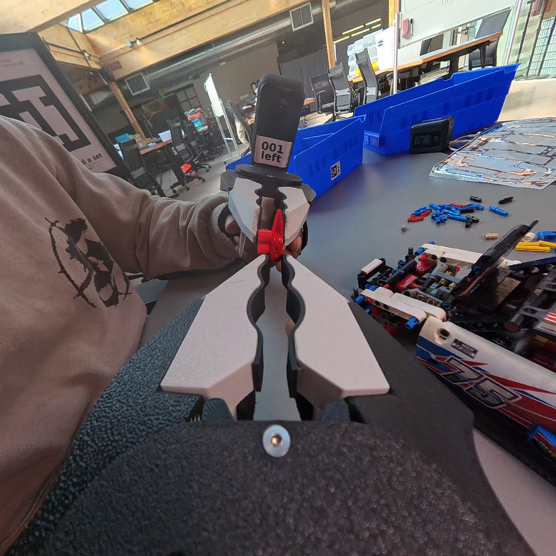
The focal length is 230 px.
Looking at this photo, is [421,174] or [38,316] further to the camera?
[421,174]

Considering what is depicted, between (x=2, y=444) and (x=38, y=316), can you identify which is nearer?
(x=2, y=444)

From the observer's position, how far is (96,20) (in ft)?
15.927

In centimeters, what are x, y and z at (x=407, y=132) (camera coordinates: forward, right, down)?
(55.0, 30.4, -34.4)

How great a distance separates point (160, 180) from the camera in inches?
191.42

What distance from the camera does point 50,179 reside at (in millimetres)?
293

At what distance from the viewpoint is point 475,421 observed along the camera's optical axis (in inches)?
5.65

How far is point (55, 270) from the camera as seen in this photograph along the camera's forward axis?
0.804ft

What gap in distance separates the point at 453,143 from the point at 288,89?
475 millimetres

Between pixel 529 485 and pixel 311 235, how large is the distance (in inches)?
12.93

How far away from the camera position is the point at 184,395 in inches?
2.45

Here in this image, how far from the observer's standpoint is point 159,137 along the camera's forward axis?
417.2 centimetres

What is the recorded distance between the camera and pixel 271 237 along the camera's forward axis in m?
0.143

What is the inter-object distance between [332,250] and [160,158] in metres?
5.394

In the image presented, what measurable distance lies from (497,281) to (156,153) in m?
5.438

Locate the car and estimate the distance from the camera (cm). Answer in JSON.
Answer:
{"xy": [469, 316], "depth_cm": 14.5}

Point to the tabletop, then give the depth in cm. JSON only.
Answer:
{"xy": [361, 210], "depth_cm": 40.4}

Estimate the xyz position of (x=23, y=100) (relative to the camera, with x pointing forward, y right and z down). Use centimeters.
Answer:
(52.4, -57.1, -39.8)

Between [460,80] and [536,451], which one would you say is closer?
[536,451]
